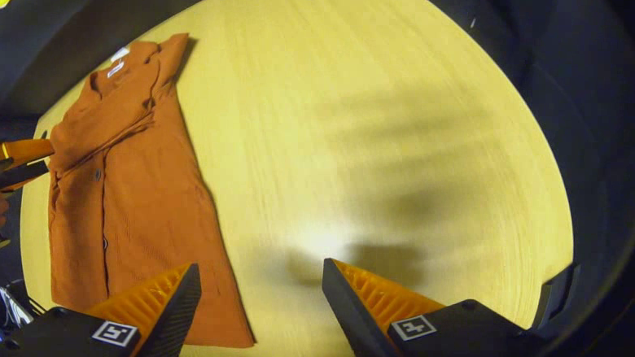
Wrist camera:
Query: Camera distance of pixel 224,225?
A) 25.8 centimeters
B) 14.1 centimeters
Result: A
Query: Of pixel 315,30 and pixel 388,119, which is a longer way from the camera?
A) pixel 315,30
B) pixel 388,119
Result: A
Query: How much more distant from the viewpoint is pixel 239,7 than pixel 445,60?
A) 17.0 centimeters
B) 11.8 centimeters
C) 5.7 centimeters
D) 8.2 centimeters
Result: B
Query: please estimate depth for pixel 150,86
A) 32.7 centimeters
B) 251.2 centimeters
C) 127.2 centimeters
D) 64.5 centimeters
Result: A
Query: How far away does pixel 306,316 sit from the point where this was shot?
A) 21.5 centimeters
B) 10.3 centimeters
C) 2.4 centimeters
D) 4.9 centimeters
Result: A
Query: Using depth, how far is pixel 445,60 from pixel 150,86?
A) 21.3 centimeters
B) 42.5 centimeters
C) 10.6 centimeters
D) 84.9 centimeters
Result: B
Query: What's the distance between pixel 306,316 and pixel 239,7?
A) 566.2 centimeters
B) 118.3 centimeters
C) 258.8 centimeters
D) 54.1 centimeters
Result: D
Query: How far does pixel 224,225 sit from pixel 315,30?
A) 30.8 centimeters
B) 66.2 centimeters
C) 14.3 centimeters
D) 142.6 centimeters
Result: A
